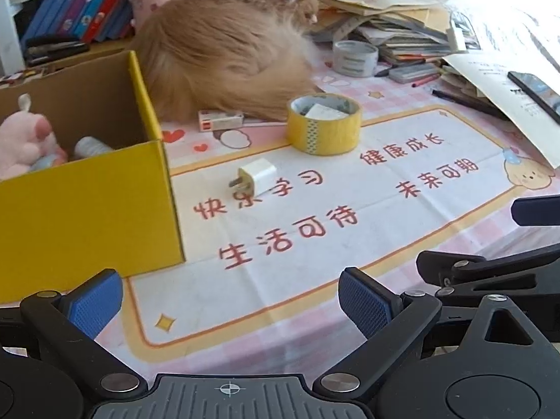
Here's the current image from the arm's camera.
[request] What gripper opening do I need for the yellow tape roll located at (309, 136), in cm? Number only.
[reply] 8.5
[request] Compare the depth of the cat located at (237, 52) and the box located at (2, 242). Which is farther?
[reply] cat
[request] How far into the scene is the pink plush toy located at (24, 145), counting from the camera, in cm? Number only.
[reply] 33.3
